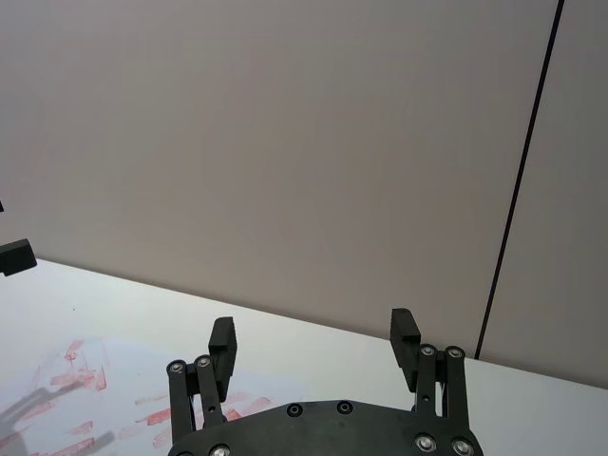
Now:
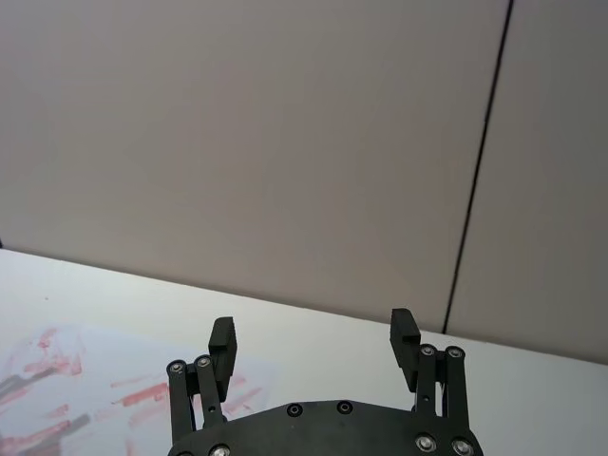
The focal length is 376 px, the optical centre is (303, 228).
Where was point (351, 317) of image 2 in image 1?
[378, 338]
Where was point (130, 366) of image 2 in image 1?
[154, 382]
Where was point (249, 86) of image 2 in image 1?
[278, 102]
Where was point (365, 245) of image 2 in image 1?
[394, 265]
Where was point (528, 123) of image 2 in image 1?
[572, 143]
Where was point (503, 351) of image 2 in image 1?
[540, 380]
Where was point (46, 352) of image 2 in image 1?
[72, 365]
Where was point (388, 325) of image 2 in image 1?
hidden
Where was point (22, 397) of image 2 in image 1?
[48, 411]
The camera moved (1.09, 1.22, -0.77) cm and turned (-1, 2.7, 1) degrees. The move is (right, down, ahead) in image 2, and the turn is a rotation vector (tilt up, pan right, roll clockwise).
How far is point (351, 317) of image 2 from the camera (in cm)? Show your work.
Match in image 1: (378, 338)
Lens distortion: small
Without the rotation = (378, 338) rotated by (1, -2.7, -1) degrees = (361, 329)
Shift in y = 329 − 317 = 12 px
Pixels from centre = 329 − 228 = 101 px
Depth = (focal length × move down − pixels from centre × move ahead) / shift = (376 × 1.22 − 101 × (-0.77)) / 12 = (458.72 − (-77.77)) / 12 = 536.49 / 12 = 44.7 cm
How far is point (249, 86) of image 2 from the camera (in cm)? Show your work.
Match in image 1: (278, 102)
Lens distortion: small
Without the rotation = (278, 102) rotated by (1, -2.7, -1) degrees = (258, 95)
Shift in x = 258 − 249 = 9 px, too small to triangulate
Depth by eye ≈ 39.5 cm
